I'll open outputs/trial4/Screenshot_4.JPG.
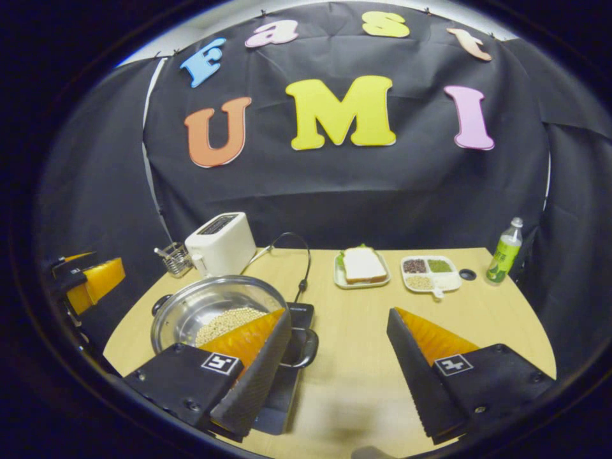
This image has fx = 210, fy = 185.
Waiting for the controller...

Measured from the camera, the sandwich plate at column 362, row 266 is 19.8 inches away.
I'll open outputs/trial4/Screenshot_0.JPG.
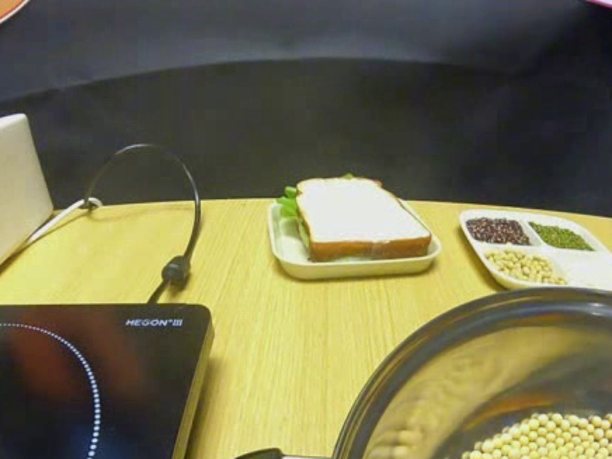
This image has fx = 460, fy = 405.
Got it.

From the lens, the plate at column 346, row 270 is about 13.3 inches away.
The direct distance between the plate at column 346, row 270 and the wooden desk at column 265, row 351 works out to 4.1 inches.
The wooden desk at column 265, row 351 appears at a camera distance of 10.4 inches.
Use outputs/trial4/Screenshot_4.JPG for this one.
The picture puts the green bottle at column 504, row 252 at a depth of 12.1 inches.
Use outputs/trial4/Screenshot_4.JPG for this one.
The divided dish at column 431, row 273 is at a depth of 17.8 inches.
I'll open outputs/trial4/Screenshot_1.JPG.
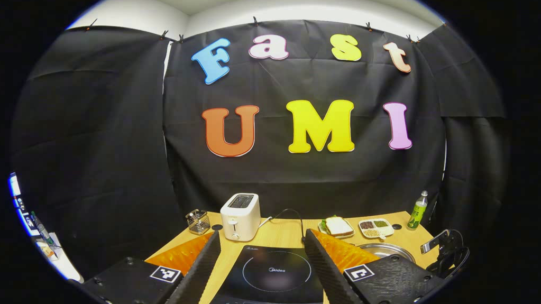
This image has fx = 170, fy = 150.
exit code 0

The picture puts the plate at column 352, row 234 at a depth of 21.1 inches.
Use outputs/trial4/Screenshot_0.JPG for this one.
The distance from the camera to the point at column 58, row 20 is 19.6 inches.
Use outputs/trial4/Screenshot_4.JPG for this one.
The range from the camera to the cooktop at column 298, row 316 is 14.3 inches.
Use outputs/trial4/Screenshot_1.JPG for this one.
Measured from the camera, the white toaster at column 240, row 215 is 21.2 inches away.
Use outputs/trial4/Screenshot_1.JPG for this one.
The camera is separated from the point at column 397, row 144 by 29.1 inches.
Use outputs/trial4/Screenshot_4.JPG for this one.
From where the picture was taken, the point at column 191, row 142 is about 24.8 inches away.
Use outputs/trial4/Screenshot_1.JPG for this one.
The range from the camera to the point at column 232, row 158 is 33.7 inches.
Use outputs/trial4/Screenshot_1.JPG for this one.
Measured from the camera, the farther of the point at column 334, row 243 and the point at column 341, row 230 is the point at column 341, row 230.
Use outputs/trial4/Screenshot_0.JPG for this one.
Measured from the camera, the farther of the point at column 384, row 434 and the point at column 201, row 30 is the point at column 201, row 30.
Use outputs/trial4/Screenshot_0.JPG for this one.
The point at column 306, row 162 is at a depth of 23.4 inches.
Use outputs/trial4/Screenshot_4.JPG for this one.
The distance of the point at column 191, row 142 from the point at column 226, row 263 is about 21.1 inches.
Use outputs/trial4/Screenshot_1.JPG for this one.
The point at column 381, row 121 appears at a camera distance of 29.8 inches.
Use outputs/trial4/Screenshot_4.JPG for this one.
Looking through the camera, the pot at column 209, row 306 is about 14.8 inches away.
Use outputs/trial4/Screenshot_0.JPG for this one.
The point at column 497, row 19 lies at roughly 20.2 inches from the camera.
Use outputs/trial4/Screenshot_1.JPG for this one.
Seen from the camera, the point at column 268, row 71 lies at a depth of 32.6 inches.
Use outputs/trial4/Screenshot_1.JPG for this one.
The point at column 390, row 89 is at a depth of 29.1 inches.
